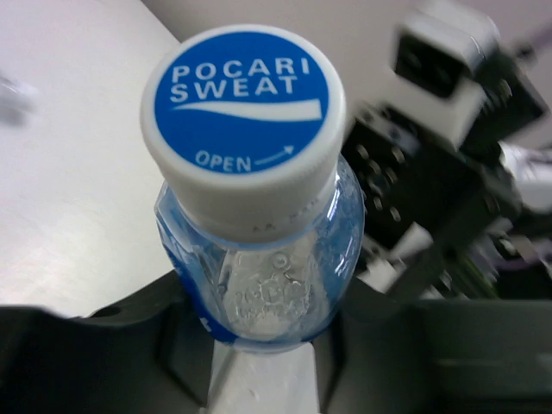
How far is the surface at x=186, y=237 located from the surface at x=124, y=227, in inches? 14.5 inches.
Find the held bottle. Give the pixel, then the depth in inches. x=260, y=268, 3.2 inches
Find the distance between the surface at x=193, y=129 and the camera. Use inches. 2.4 inches.
